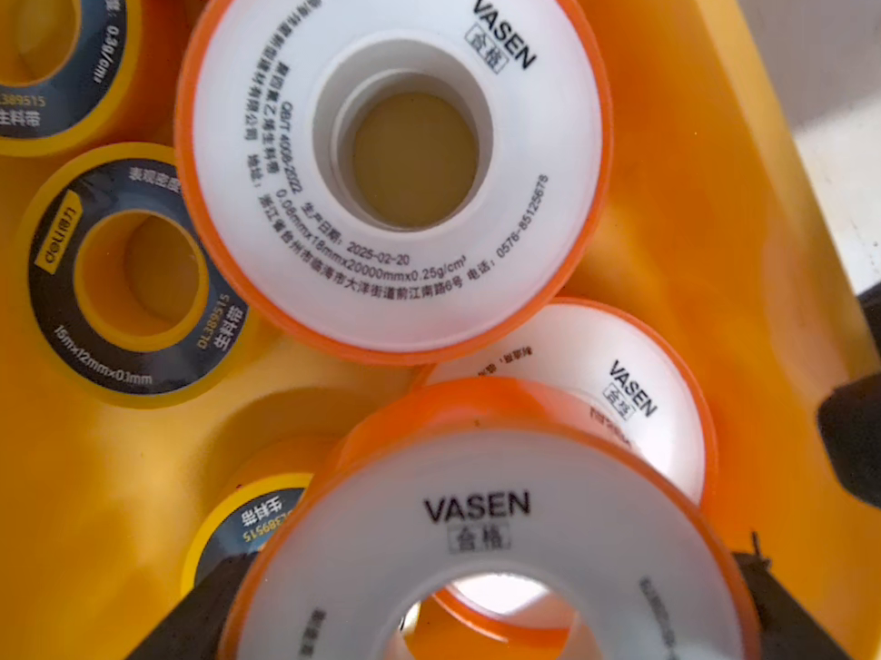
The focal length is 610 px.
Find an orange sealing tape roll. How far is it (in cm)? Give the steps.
Pixel: (354, 55)
Edges: (190, 206), (598, 56)
Size in pixels = sqrt((598 - 190)**2 + (206 - 56)**2) = 435 px
Actual size ~ 6.9 cm
Depth = focal length * actual size / size in pixels = 610 * 6.9 / 435 = 9.7 cm
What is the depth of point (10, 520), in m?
0.116
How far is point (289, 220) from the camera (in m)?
0.096
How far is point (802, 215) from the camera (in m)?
0.091
